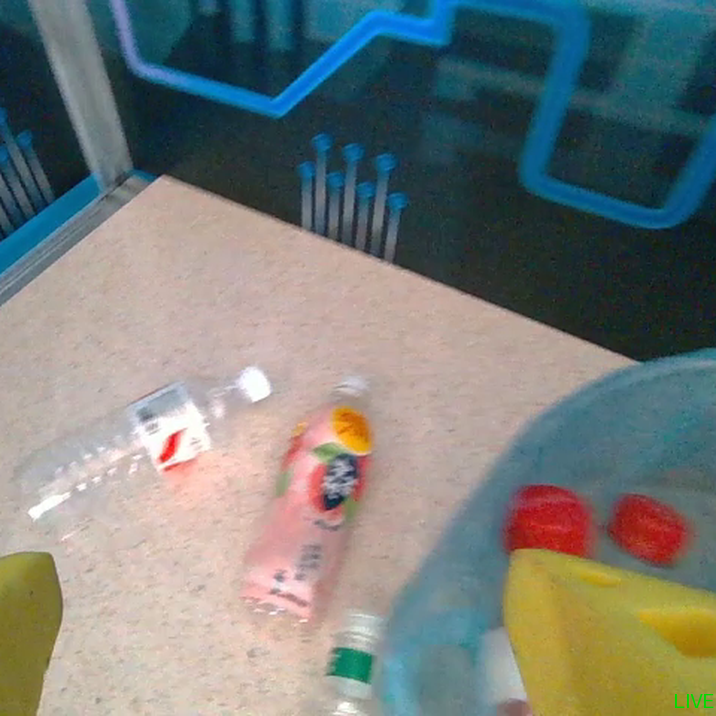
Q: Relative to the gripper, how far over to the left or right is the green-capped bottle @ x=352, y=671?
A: It comes to 51 millimeters right.
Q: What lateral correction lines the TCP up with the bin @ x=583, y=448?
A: 128 millimeters right, roughly.
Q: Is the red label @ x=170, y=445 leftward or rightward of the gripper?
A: Left for the red label @ x=170, y=445.
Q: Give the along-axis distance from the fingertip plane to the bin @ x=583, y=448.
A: Close to 134 millimeters.
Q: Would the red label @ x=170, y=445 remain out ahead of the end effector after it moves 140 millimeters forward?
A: Yes
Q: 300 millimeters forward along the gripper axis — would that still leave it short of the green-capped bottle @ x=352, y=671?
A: No
